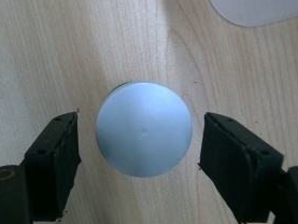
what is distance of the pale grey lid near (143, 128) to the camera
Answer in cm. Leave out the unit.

9.5

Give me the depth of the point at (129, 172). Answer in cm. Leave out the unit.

9.7

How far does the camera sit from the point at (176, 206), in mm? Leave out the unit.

161

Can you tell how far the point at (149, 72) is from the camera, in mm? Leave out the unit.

146

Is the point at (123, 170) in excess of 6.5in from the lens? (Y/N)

N

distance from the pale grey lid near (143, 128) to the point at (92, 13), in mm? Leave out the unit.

83

